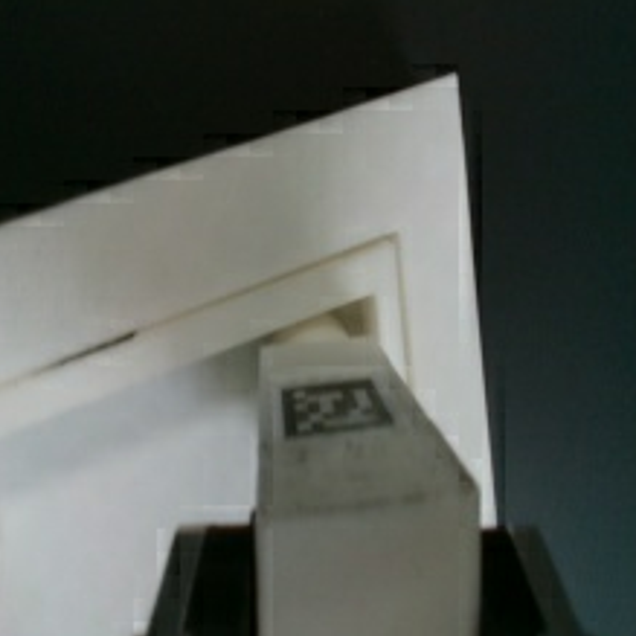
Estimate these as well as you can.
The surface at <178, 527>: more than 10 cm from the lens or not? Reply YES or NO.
YES
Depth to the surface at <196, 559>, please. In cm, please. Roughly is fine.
The distance between the camera and the surface at <196, 559> comes out to 7 cm.
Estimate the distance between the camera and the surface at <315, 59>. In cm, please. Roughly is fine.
In this image, the depth of the surface at <315, 59> is roughly 15 cm.
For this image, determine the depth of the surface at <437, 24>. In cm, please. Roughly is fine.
The picture puts the surface at <437, 24> at a depth of 15 cm.
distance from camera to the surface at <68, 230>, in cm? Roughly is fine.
The picture puts the surface at <68, 230> at a depth of 12 cm.
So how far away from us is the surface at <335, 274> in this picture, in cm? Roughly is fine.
Looking through the camera, the surface at <335, 274> is about 13 cm away.
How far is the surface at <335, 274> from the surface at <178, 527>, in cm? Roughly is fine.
A string stretched from the surface at <335, 274> to the surface at <178, 527> would measure 7 cm.
